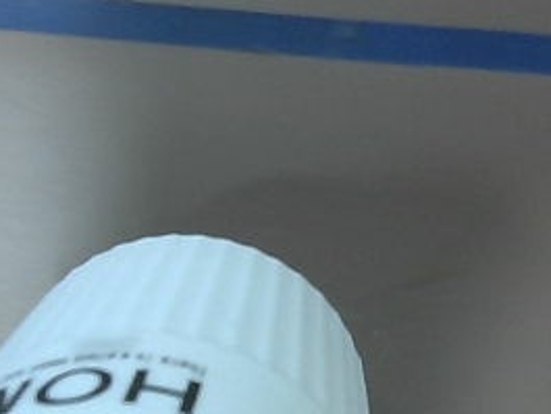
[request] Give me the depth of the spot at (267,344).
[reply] 15.4 centimetres
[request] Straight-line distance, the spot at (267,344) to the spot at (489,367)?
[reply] 12.3 centimetres
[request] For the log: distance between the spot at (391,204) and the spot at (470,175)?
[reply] 2.2 centimetres
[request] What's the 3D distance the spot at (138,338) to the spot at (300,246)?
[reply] 11.5 centimetres
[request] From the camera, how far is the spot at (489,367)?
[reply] 26.0 centimetres
